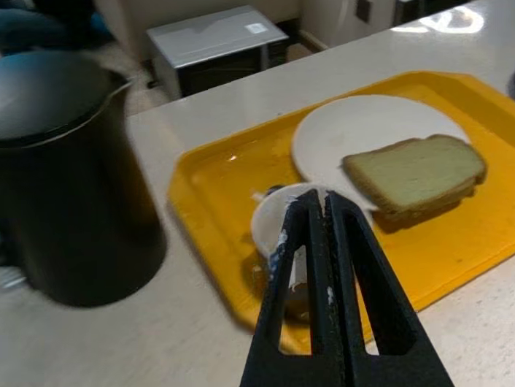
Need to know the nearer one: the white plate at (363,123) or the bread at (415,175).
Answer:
The bread
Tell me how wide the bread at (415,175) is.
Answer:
132 mm
